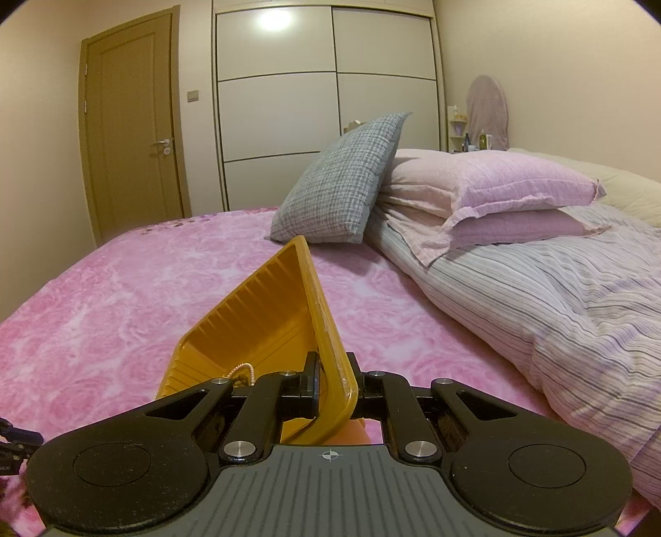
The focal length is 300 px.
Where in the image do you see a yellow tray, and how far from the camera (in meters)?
[264, 322], 0.330 meters

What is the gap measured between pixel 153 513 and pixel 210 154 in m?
2.309

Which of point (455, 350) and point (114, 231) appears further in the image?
point (114, 231)

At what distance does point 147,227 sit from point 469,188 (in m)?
1.309

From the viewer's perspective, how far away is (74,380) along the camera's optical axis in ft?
1.021

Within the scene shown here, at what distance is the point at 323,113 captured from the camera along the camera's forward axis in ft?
6.584

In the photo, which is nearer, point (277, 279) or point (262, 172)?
point (277, 279)

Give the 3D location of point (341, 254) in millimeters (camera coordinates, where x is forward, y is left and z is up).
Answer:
(730, -30, 72)

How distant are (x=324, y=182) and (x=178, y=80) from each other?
1919 mm

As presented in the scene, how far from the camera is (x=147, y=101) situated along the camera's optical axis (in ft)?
5.487

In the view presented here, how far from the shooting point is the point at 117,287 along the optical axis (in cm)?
63.1

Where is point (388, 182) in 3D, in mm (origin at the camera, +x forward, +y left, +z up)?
(716, -146, 250)

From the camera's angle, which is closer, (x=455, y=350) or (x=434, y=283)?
(x=455, y=350)

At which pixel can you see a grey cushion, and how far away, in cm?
(343,182), 65.6 cm

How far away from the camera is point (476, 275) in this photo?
35.6 centimetres

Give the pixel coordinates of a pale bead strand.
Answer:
(243, 369)

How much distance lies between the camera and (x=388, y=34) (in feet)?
5.961

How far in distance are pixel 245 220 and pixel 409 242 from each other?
800 millimetres

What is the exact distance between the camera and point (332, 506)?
4.0 cm

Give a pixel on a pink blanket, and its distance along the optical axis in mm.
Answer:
[123, 289], 618 mm

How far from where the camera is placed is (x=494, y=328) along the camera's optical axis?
30.8cm
